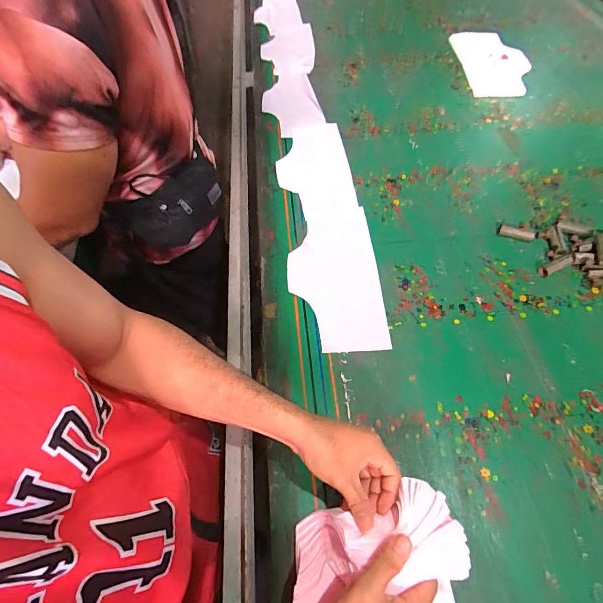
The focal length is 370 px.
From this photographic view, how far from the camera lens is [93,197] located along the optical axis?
61.2 centimetres

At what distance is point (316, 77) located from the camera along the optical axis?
3.448 ft

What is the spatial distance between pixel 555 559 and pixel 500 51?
3.893ft

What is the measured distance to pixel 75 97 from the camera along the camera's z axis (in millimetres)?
502

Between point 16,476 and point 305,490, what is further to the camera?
point 305,490

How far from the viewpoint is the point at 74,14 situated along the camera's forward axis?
0.480 meters

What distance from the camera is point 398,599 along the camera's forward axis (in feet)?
1.164

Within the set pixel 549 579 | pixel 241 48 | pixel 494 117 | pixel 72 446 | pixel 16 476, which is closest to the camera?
pixel 16 476

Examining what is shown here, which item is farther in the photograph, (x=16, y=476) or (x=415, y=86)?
(x=415, y=86)

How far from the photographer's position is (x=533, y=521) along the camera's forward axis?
0.469 m

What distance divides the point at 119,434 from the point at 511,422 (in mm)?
511

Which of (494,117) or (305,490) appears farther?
(494,117)

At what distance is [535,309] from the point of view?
62.5 cm

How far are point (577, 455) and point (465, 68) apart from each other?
98.3 cm

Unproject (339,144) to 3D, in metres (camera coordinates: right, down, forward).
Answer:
(0.092, -0.380, 0.889)

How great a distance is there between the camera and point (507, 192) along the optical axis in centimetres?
77.1

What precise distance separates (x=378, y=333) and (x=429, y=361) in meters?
0.090

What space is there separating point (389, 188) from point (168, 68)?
481 millimetres

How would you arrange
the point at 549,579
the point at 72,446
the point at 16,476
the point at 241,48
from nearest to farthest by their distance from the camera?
the point at 16,476 → the point at 72,446 → the point at 549,579 → the point at 241,48

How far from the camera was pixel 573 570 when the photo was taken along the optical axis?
43.8 centimetres

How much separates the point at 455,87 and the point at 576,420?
861 mm

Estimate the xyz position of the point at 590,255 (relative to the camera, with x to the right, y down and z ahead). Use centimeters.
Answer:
(51.2, -8.2, 65.2)

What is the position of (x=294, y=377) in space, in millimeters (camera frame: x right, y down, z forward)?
(-11, 126, 610)
